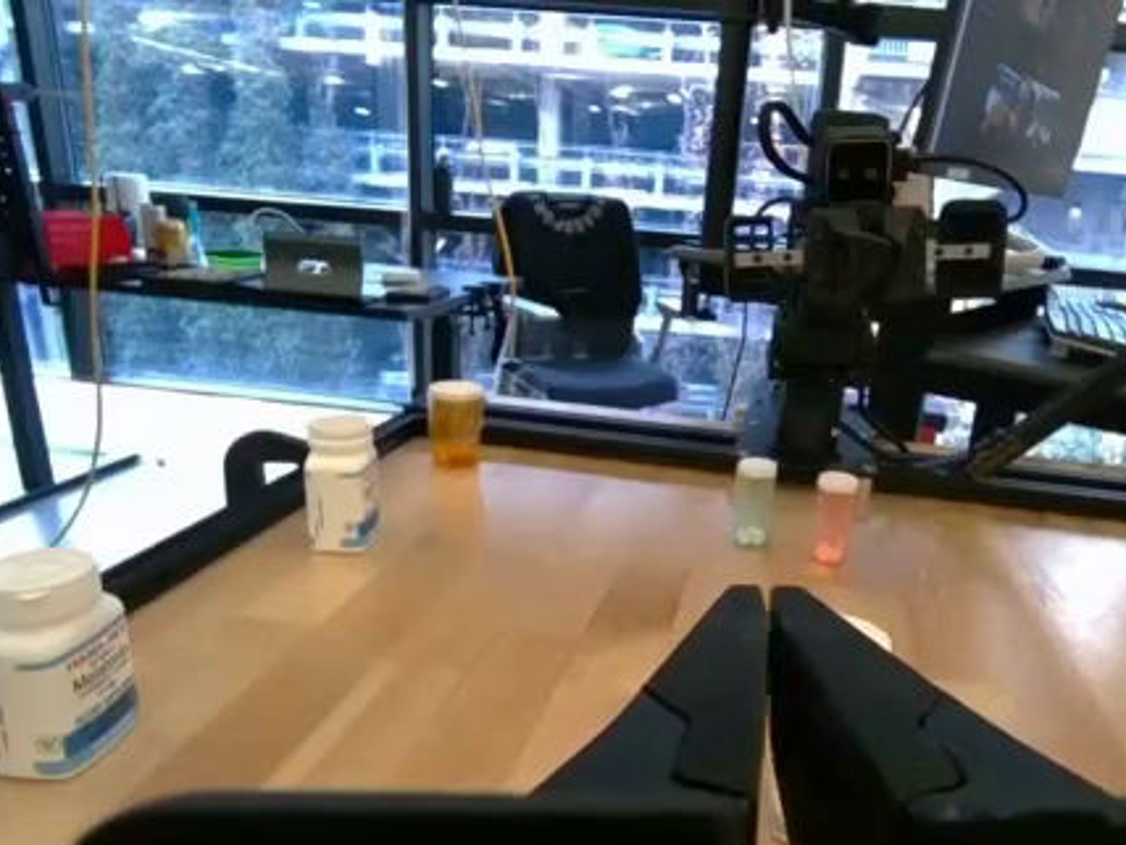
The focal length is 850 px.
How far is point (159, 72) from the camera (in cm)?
259.2
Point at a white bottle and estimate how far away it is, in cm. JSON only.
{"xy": [46, 656], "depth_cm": 32.4}
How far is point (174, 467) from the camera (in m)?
2.95
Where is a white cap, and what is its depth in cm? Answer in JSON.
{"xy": [40, 583], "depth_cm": 32.4}
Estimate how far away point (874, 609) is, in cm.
53.9
